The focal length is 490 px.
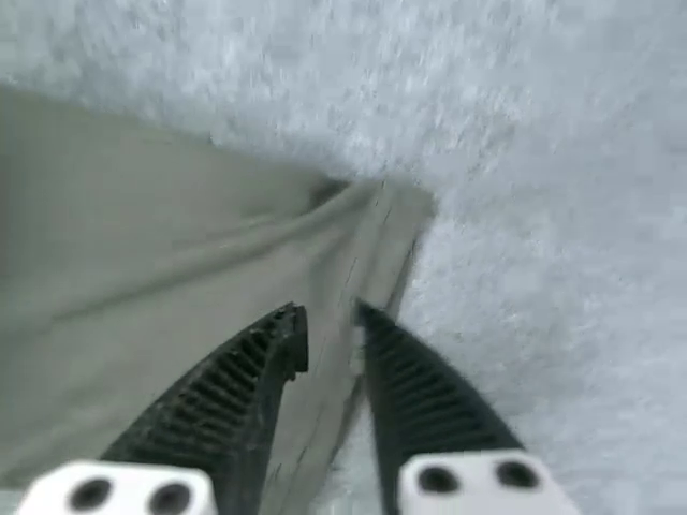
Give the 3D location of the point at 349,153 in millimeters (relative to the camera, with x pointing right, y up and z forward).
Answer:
(4, 36, 179)

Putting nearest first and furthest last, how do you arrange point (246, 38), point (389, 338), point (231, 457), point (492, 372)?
point (231, 457)
point (389, 338)
point (246, 38)
point (492, 372)

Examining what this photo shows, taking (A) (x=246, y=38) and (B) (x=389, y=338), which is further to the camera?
(A) (x=246, y=38)

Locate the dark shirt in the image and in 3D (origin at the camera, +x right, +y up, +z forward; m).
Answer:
(140,268), at (-0.073, -0.007, 0.181)

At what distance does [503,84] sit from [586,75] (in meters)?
0.03

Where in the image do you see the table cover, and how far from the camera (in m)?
[538, 162], 0.185 m

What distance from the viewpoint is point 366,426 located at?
210 millimetres

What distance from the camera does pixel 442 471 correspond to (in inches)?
3.00

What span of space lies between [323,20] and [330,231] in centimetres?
7.4

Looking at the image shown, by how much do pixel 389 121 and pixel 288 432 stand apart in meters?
0.13

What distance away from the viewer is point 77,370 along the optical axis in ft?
0.62

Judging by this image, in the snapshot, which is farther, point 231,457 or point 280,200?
point 280,200

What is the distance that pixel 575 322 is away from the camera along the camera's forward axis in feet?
0.67

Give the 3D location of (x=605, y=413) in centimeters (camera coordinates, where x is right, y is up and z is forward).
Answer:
(12.0, -7.3, 21.9)

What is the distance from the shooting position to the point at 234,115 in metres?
0.17

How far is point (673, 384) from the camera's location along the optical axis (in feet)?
0.71

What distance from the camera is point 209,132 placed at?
6.87 inches

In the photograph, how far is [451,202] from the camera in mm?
187

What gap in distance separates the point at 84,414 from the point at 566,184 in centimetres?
20.8
